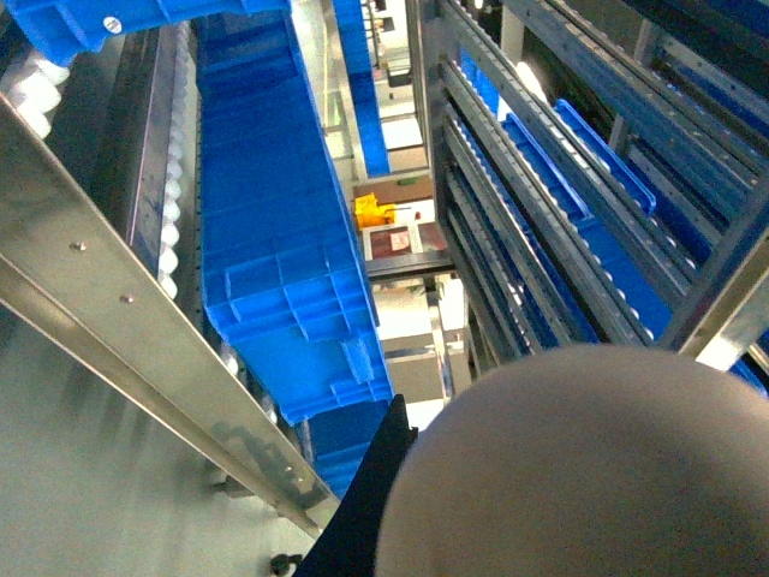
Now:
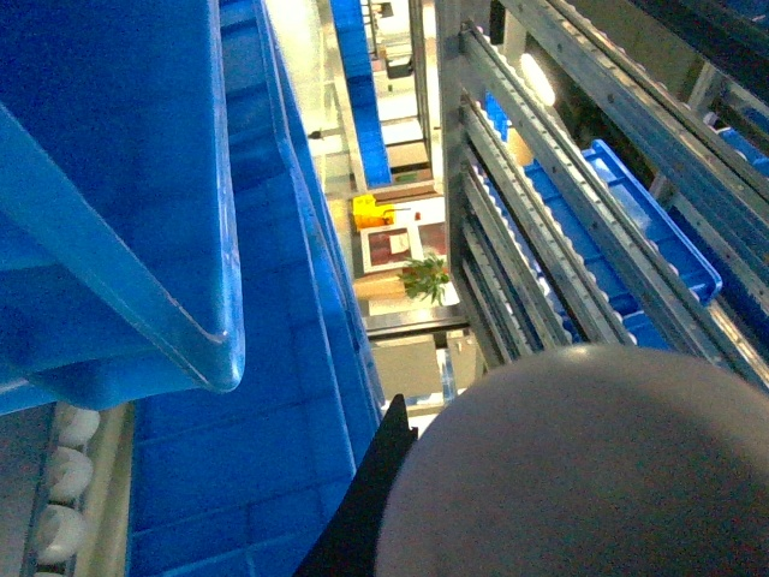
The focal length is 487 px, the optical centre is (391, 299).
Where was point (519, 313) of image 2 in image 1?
[492, 237]
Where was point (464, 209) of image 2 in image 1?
[447, 161]
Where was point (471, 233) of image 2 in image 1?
[455, 186]
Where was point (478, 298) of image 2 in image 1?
[461, 240]
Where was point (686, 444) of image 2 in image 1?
on the gripper
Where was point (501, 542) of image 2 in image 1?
on the gripper
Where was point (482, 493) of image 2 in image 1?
on the gripper
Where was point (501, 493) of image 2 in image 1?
on the gripper
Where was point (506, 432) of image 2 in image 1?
on the gripper
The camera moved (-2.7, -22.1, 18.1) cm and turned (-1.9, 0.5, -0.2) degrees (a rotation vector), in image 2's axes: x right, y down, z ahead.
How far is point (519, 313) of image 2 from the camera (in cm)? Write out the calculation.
In image 1: (492, 237)
Lens distortion: small
Corrected for the turn = (492, 237) rotated by (1.9, -0.5, 0.2) degrees = (488, 221)
Disparity in y = 221 − 313 = -92 px
Pixels from centre = 221 − 299 = -78 px
Depth = (focal length × move down − pixels from centre × move ahead) / disparity = (487 × (-22.1) − (-78) × 18.1) / (-92) = (-10762.7 − (-1411.8)) / (-92) = -9350.9 / (-92) = 101.6 cm
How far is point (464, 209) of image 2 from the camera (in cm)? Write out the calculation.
In image 1: (447, 161)
Lens distortion: small
Corrected for the turn = (447, 161) rotated by (1.9, -0.5, 0.2) degrees = (444, 144)
Disparity in y = 144 − 209 = -65 px
Pixels from centre = 144 − 299 = -155 px
Depth = (focal length × move down − pixels from centre × move ahead) / disparity = (487 × (-22.1) − (-155) × 18.1) / (-65) = (-10762.7 − (-2805.5)) / (-65) = -7957.2 / (-65) = 122.4 cm
